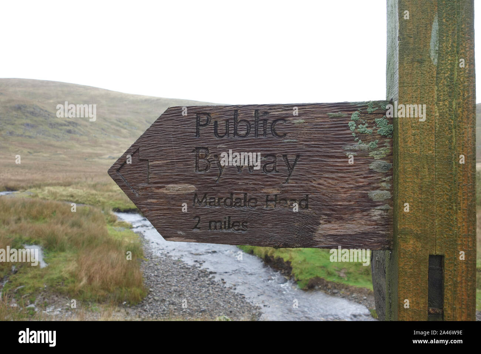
the wooden sign board at 266,174 distance from lens = 54.4 centimeters
the mortise slot in post at 435,287 distance from lens = 51.6 centimeters
the surface at 464,5 distance from lens = 50.9 centimeters
the surface at 201,123 distance from lens = 55.5 centimeters
the surface at 242,210 distance from lens = 55.0 centimeters
the surface at 279,223 distance from lens = 54.5 centimeters
